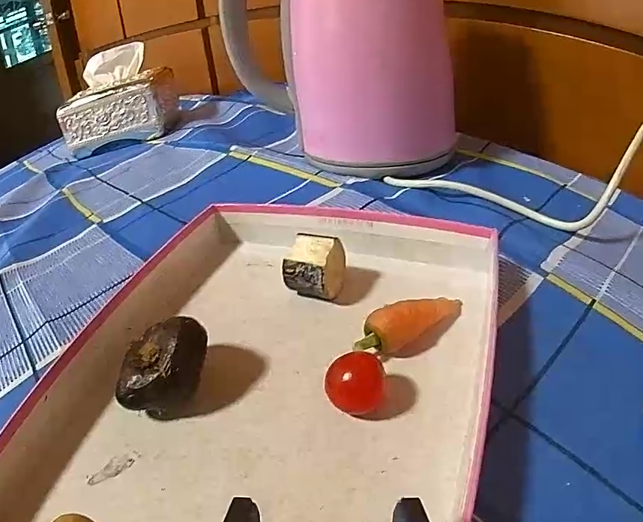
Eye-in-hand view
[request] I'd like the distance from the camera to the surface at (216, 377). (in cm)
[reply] 21.2cm
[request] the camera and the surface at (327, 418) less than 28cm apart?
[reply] yes
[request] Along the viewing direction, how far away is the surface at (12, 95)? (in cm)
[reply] 330.0cm
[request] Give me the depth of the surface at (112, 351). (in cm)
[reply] 22.2cm
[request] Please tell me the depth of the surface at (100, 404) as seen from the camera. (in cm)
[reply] 20.2cm
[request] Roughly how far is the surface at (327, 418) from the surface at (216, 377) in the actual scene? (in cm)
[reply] 6.1cm
